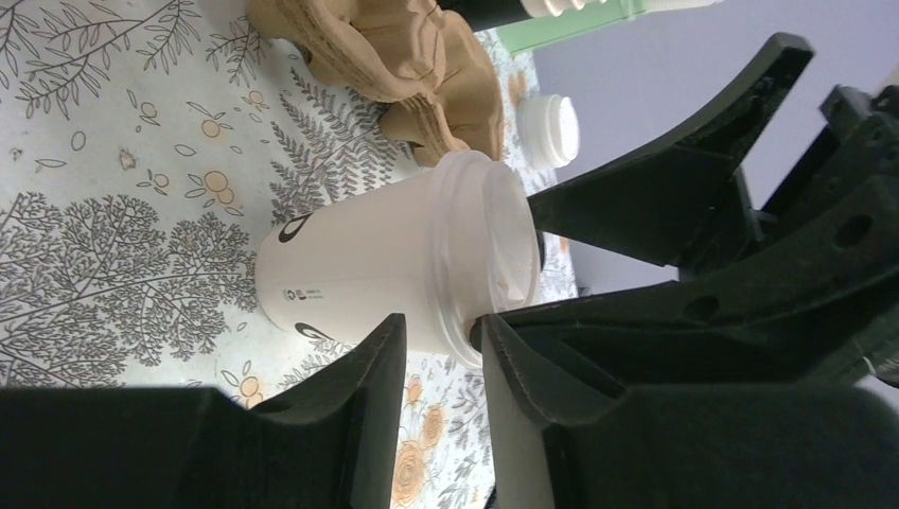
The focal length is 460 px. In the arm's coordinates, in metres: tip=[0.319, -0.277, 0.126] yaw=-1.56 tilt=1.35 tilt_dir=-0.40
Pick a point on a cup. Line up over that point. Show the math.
Cup: pixel (417, 249)
Going straight down, the gripper lands at: (445, 316)
Offset right in the image ≈ 0.000 m
Offset up in the image ≈ 0.024 m
Image right, in the arm's axes = (cos(yaw), sin(yaw)) = (cos(-1.56), sin(-1.56)) = (0.011, -1.000)
Image up, in the arm's axes = (-sin(yaw), cos(yaw)) = (1.000, 0.011)
Move = offset right × image right + offset up × image up = 0.000 × (0.011, -1.000) + 0.024 × (1.000, 0.011) = (0.024, 0.000) m
Target = tip + move = (0.319, -0.277) + (0.024, 0.000) = (0.343, -0.277) m
Distance to move = √(0.024² + 0.000²) = 0.024 m
Lined up to begin with (within 0.02 m)? 0.024 ≥ 0.02, so no
